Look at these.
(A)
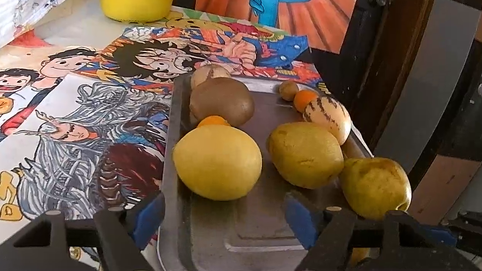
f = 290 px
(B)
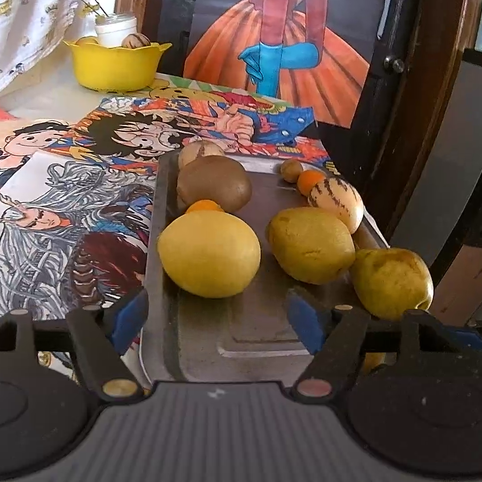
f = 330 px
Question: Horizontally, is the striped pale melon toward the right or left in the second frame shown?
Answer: right

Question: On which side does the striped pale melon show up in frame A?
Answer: right

